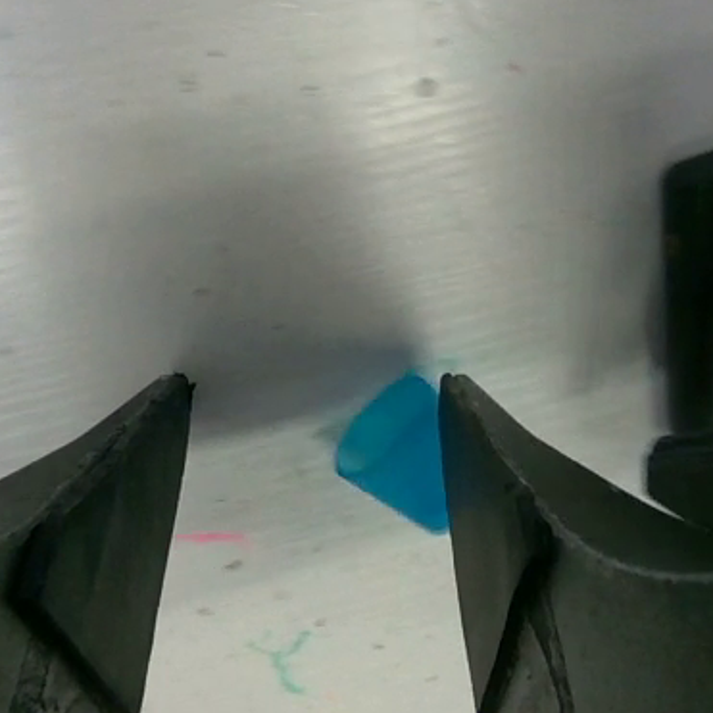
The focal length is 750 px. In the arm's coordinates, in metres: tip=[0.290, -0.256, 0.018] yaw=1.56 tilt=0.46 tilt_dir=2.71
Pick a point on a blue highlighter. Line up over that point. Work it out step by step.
Blue highlighter: at (389, 454)
Going straight down, the gripper lands at: (317, 366)
Error right in the picture ≈ 0.013 m
Error up in the picture ≈ -0.018 m
Picture right, in the arm's axes = (cos(yaw), sin(yaw)) = (cos(1.56), sin(1.56)) = (0.011, 1.000)
Picture up, in the arm's axes = (-sin(yaw), cos(yaw)) = (-1.000, 0.011)
Move = error right · picture right + error up · picture up = 0.013 · (0.011, 1.000) + (-0.018) · (-1.000, 0.011) = (0.018, 0.013) m
New position = tip + move = (0.290, -0.256) + (0.018, 0.013) = (0.308, -0.243) m
Length of the move = √(0.018² + 0.013²) = 0.022 m
Lined up to begin with (within 0.02 m)? 0.022 ≥ 0.02, so no
